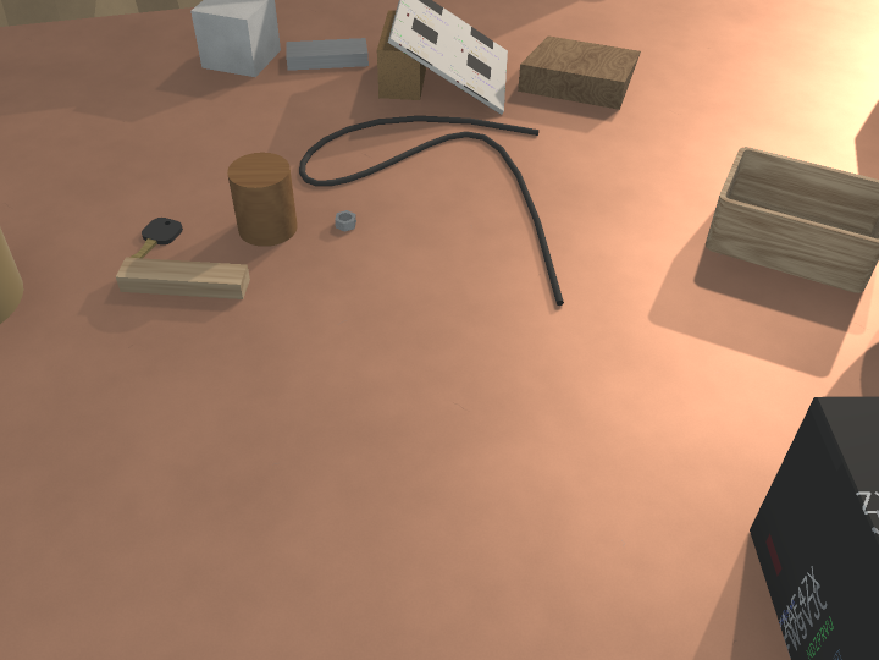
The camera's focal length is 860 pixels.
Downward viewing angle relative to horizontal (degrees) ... 45
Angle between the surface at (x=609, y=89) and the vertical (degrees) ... 0
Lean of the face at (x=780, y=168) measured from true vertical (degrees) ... 0
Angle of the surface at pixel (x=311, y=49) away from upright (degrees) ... 89
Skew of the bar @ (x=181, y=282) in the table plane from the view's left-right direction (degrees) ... 4
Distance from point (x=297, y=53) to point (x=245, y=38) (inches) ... 1.8
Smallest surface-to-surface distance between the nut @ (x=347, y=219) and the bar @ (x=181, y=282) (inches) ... 2.8
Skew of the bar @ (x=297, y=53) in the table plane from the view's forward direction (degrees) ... 82
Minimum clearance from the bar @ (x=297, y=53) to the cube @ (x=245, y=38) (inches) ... 0.3
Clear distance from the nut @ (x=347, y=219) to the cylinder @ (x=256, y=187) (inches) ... 1.0
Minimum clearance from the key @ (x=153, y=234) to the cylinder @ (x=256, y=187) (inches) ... 1.4
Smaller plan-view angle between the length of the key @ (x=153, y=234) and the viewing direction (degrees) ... 20
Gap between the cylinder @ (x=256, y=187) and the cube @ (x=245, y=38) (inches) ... 7.2
